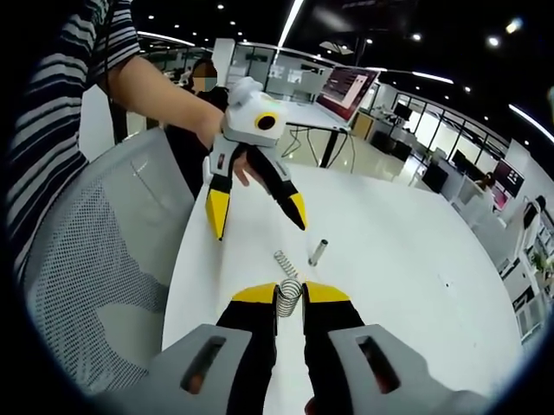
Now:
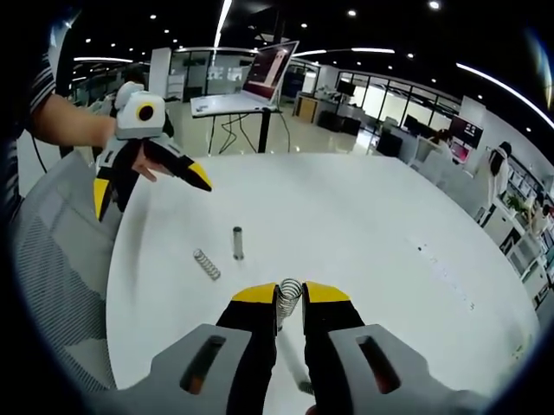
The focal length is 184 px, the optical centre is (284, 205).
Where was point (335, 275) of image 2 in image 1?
[383, 292]
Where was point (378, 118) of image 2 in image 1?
[429, 147]
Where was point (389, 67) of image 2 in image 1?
[446, 97]
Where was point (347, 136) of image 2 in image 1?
[396, 160]
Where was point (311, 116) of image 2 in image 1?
[365, 133]
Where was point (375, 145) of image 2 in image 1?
[421, 175]
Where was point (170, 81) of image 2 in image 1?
[231, 72]
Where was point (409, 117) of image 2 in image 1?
[457, 151]
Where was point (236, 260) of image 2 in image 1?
[310, 266]
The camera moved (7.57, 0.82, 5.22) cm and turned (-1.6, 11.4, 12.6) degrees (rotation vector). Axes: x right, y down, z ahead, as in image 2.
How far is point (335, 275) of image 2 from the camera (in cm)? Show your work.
Match in image 1: (383, 292)
Lens distortion: too large to triangulate
Depth by eye: about 25.7 cm
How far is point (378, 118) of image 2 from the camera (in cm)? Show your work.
Match in image 1: (429, 147)
Lens distortion: too large to triangulate
Depth by eye: about 452.6 cm
